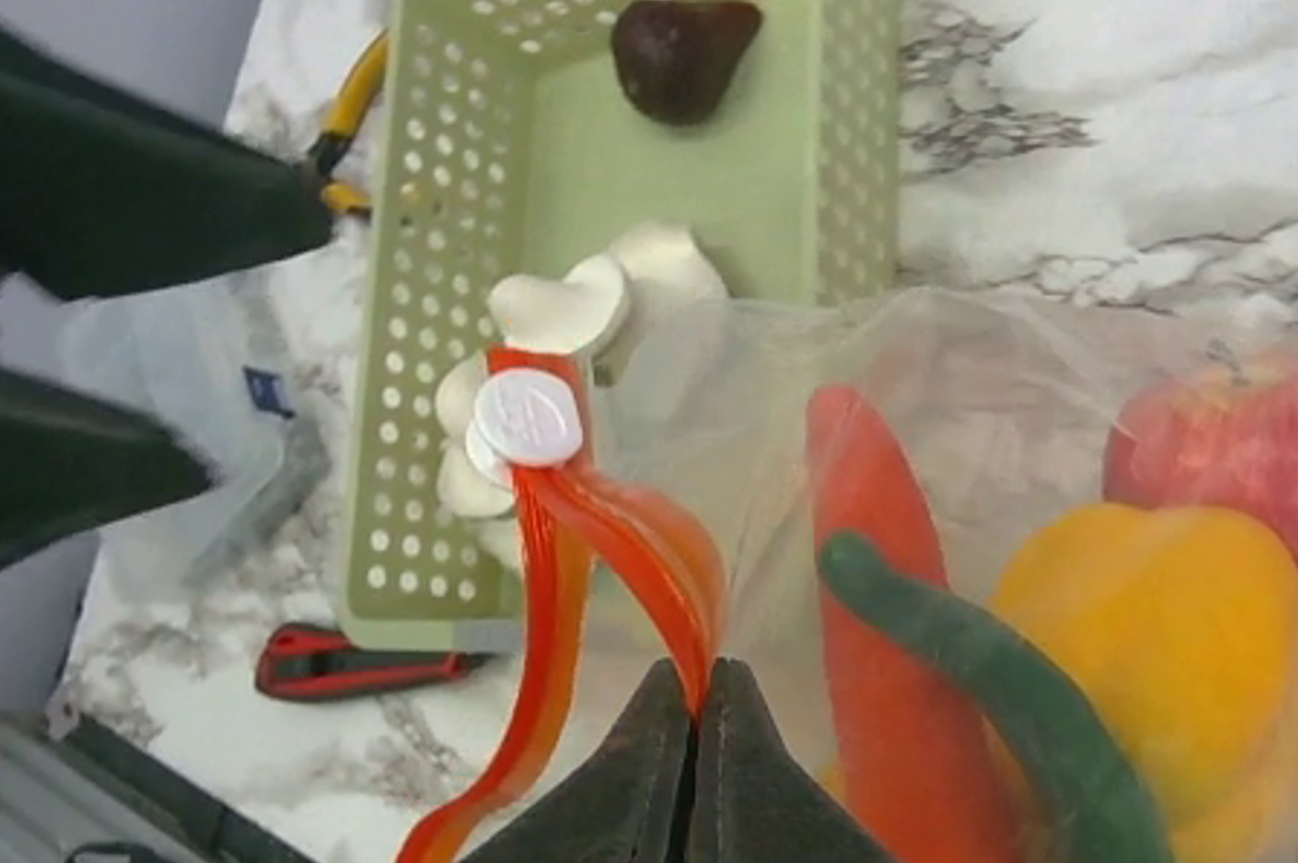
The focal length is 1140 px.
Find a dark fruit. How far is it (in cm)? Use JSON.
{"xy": [676, 50], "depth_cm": 45.0}
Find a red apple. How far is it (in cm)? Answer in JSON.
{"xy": [1296, 438], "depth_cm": 29.3}
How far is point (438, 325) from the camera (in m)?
0.50
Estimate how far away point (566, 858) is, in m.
0.08
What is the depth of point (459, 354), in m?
0.51
